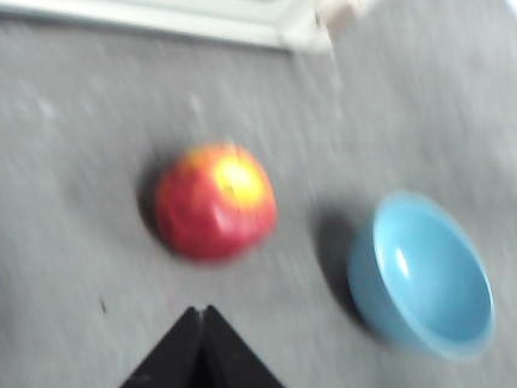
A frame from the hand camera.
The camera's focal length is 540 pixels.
> Is the apple at (216, 201) inside 20 in of the manipulator's finger tips? Write 1 for yes and 0 for no.
1
